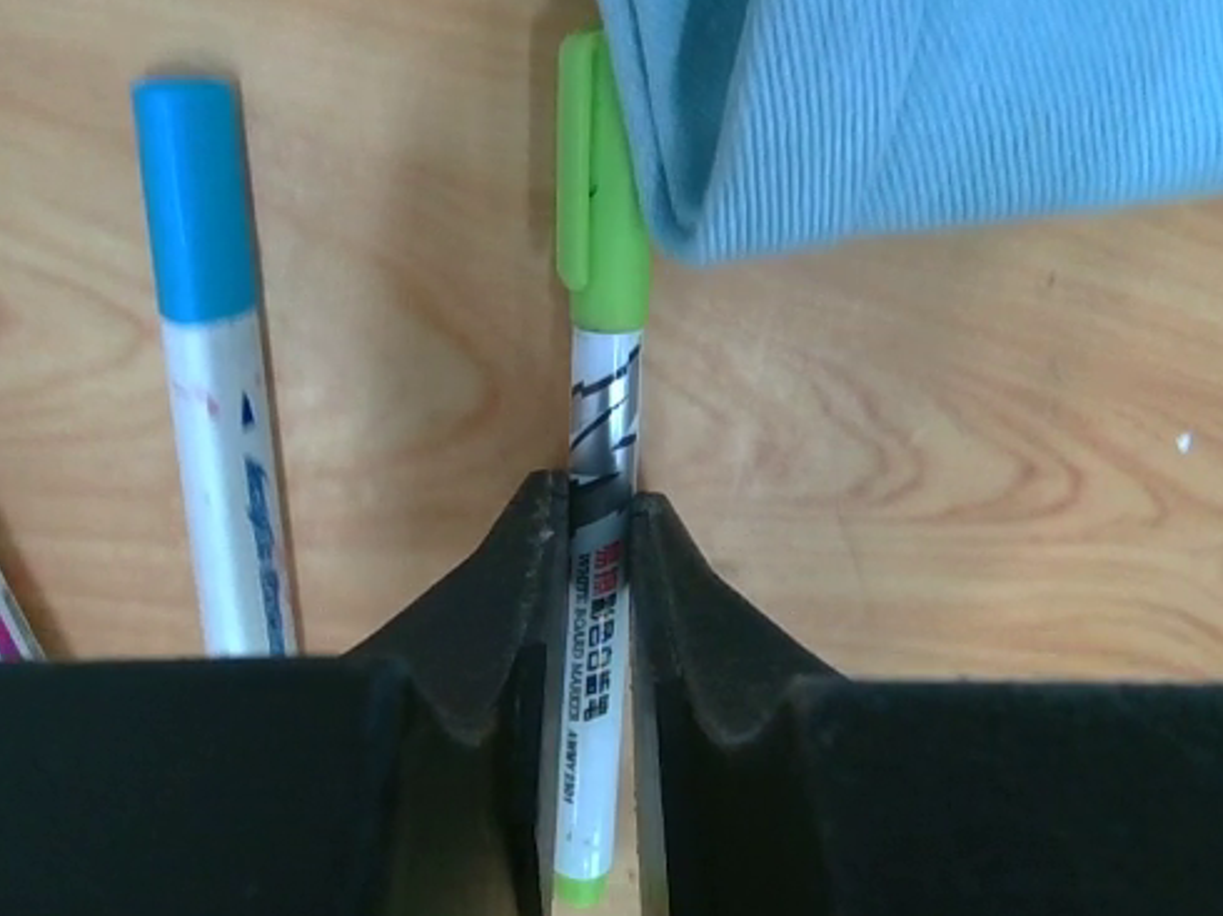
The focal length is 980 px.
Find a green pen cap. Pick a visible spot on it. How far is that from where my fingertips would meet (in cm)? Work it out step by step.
Where the fingertips would meet: pixel (599, 505), depth ≈ 14.9 cm
Green pen cap: pixel (602, 243), depth ≈ 12.8 cm
Ahead = object depth - fingertip depth = 12.8 - 14.9 = -2.1 cm
Right of the fingertips ≈ 0.1 cm
Down from the fingertips ≈ -3.7 cm
Distance = sqrt(ahead^2 + right^2 + down^2) = sqrt((-2.1)^2 + 0.1^2 + (-3.7)^2) = 4.3 cm
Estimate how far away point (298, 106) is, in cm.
13.0
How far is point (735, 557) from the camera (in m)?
0.160
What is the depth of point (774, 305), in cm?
14.8
